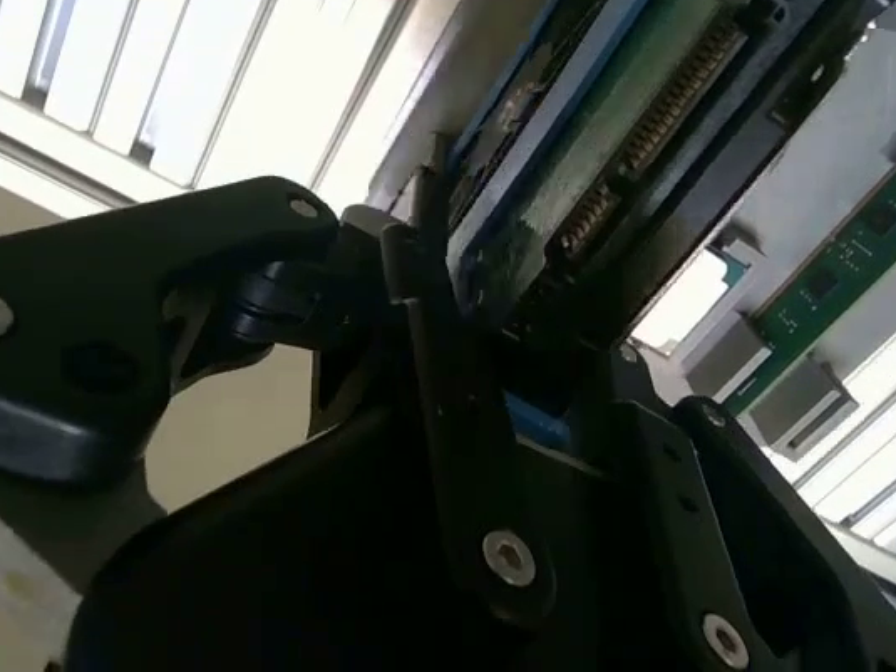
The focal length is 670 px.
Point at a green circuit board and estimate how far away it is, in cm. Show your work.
Pixel: (881, 232)
Endpoints: (831, 237), (874, 282)
Span in the image = √((874 - 831)² + (282 - 237)²) = 62 px
Real span ≈ 2.1 cm
Distance = focal length × real span / span in the image = 670 × 2.1 / 62 = 22.7 cm
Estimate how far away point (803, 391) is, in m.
0.261
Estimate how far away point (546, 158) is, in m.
0.132
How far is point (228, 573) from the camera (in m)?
0.060
